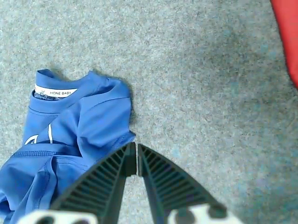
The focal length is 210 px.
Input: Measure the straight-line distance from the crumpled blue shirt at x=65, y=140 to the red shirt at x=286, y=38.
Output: approx. 29.5 cm
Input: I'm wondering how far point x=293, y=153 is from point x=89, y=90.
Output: approx. 25.8 cm
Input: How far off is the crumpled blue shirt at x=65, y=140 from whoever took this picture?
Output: approx. 28.3 cm
